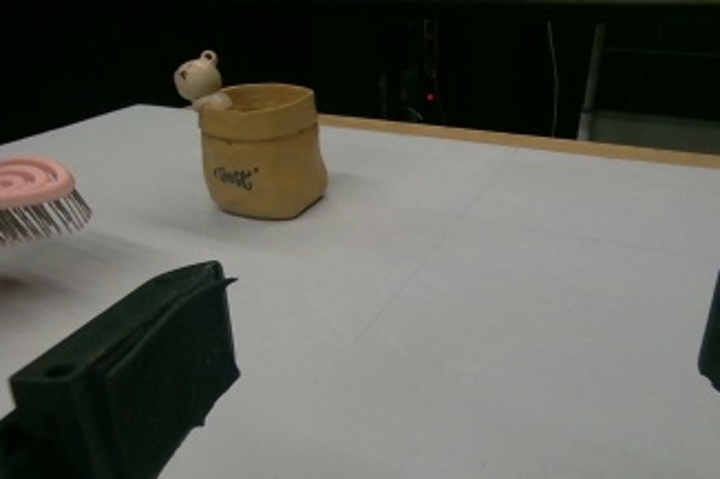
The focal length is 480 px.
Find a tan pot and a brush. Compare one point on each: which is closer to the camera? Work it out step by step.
Tan pot: pixel (261, 155), depth ≈ 30.5 cm
Brush: pixel (20, 204), depth ≈ 22.7 cm
Comparison: 22.7 < 30.5
Closer to the camera: brush
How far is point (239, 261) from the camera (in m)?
0.289
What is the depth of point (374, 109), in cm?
172.9
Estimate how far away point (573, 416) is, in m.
0.187
